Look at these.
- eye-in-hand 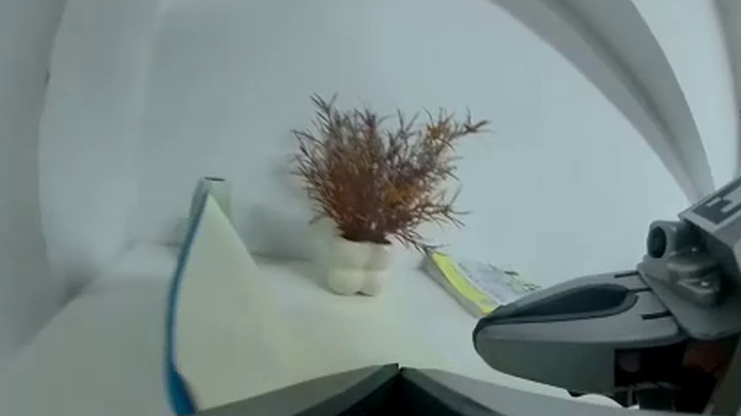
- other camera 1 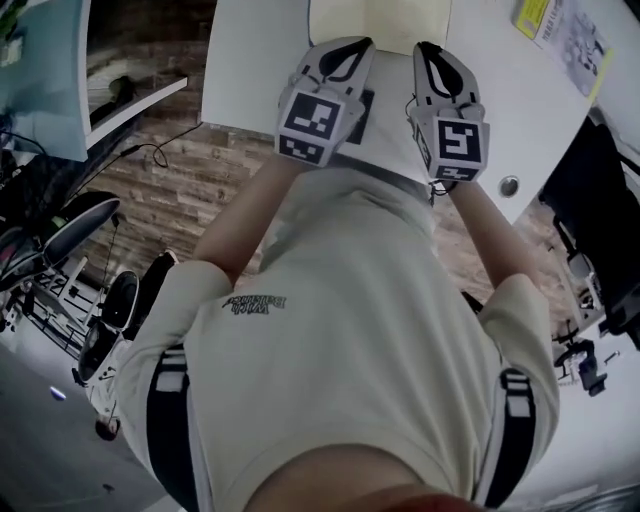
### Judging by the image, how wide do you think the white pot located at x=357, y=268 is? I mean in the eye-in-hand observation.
0.089 metres

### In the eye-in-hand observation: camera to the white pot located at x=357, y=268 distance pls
0.349 metres

